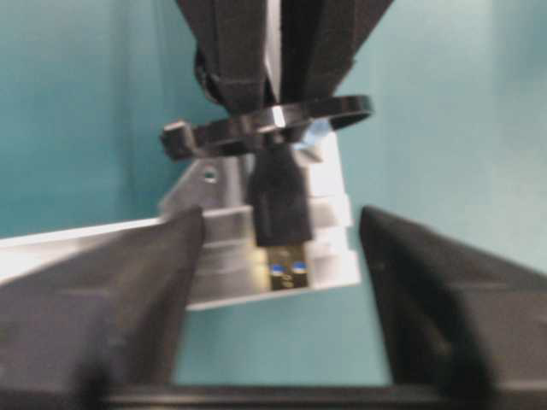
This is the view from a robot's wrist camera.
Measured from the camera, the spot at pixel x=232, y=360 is 199mm away.
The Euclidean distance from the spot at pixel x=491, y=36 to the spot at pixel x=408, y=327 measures 159mm.
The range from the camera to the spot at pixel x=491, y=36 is 216mm.
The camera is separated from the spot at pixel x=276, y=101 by 140mm.
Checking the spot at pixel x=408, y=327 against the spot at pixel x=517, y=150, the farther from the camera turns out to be the spot at pixel x=517, y=150.
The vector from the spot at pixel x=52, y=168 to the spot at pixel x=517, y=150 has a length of 178mm.
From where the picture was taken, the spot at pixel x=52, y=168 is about 192mm away.
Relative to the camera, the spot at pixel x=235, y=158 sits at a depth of 176mm.
